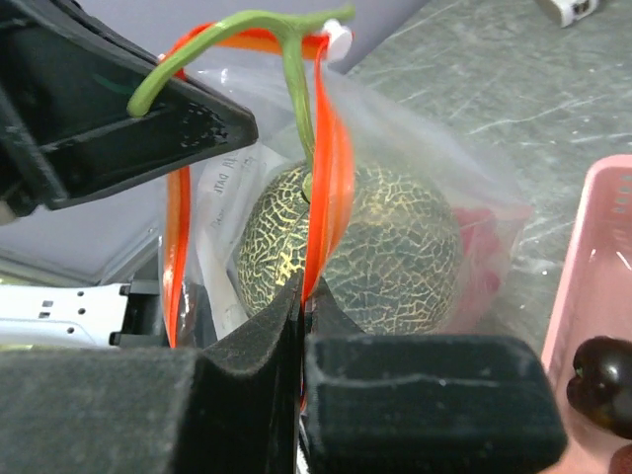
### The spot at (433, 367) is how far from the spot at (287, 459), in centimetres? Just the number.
6.3

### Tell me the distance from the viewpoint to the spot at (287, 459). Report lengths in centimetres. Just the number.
8.2

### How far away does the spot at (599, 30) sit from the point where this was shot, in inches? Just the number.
16.0

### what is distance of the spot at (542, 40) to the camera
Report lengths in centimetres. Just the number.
43.5

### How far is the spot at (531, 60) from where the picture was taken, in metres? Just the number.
0.432

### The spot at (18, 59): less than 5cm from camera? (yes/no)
no

